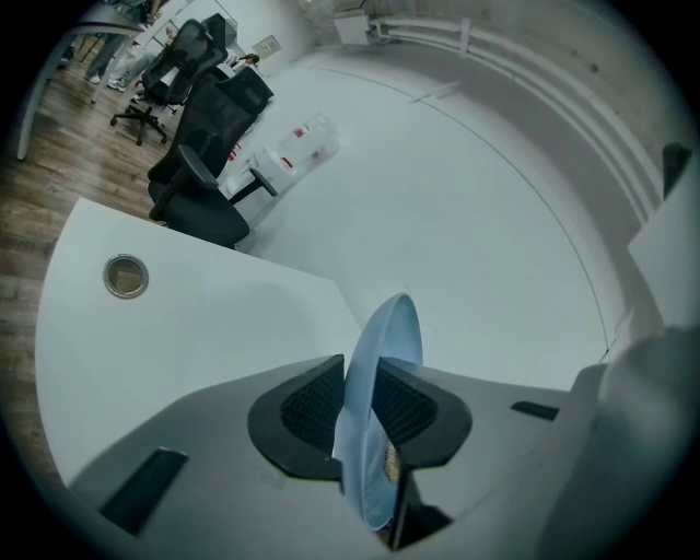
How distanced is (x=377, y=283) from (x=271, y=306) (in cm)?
59.6

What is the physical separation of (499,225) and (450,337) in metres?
0.660

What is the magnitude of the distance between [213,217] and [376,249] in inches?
35.20

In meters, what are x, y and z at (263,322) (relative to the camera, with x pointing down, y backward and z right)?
(0.090, -0.304, -0.183)

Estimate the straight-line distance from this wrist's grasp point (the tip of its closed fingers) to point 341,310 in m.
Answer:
0.627

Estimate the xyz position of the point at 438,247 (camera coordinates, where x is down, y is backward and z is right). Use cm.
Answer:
(-15.5, -79.5, 43.6)

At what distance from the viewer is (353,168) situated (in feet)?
3.299

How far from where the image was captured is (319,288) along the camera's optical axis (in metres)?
0.657

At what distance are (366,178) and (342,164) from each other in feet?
0.798

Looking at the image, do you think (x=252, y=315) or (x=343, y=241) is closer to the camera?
(x=252, y=315)

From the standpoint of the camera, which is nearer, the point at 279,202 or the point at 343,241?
the point at 343,241

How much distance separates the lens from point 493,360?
2.087ft

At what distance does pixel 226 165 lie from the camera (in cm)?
105.4

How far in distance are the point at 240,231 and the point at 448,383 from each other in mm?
1101

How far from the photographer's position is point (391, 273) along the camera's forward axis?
847 millimetres

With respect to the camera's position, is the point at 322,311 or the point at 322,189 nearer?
the point at 322,311

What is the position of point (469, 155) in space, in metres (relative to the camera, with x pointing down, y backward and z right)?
(-0.786, -0.790, 0.747)

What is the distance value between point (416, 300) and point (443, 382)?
0.778 meters

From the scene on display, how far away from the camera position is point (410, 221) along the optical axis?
0.853m

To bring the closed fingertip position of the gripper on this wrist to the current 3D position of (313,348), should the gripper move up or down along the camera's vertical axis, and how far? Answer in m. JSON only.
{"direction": "down", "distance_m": 0.127}

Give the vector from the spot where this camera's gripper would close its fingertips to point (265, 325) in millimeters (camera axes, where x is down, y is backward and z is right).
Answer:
(44, -195, -187)

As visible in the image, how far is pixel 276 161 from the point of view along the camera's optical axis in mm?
929

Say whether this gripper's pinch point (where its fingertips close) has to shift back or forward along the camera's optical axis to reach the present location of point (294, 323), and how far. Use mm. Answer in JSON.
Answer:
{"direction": "forward", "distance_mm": 281}

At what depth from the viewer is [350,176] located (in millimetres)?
1002

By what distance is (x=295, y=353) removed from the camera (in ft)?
1.085

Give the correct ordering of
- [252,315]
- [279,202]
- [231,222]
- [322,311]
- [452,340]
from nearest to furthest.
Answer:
[252,315] → [322,311] → [452,340] → [231,222] → [279,202]

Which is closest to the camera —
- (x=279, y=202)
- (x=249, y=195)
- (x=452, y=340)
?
(x=452, y=340)
